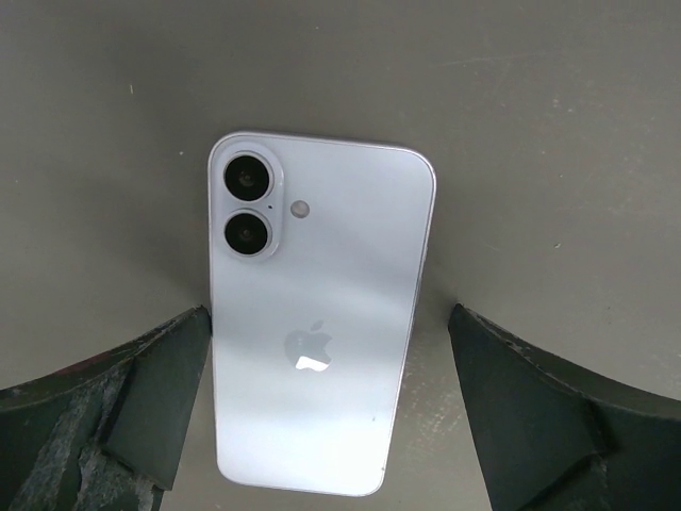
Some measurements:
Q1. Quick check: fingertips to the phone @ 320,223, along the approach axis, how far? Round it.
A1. 0.02 m

